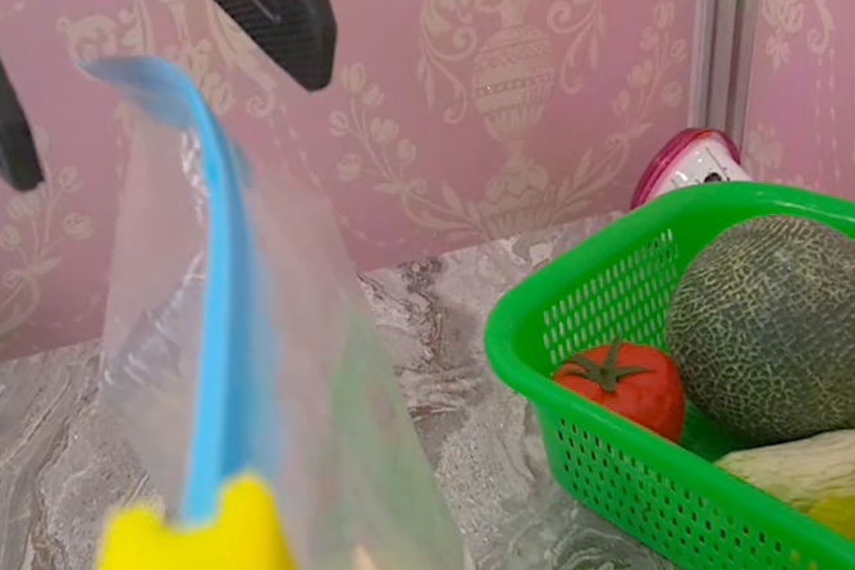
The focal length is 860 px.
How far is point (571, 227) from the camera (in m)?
0.778
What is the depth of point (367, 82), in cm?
73.7
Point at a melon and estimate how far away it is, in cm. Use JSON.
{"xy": [787, 319], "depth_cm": 44.1}
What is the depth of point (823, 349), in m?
0.439
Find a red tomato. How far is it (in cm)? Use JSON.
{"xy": [625, 378], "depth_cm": 47.0}
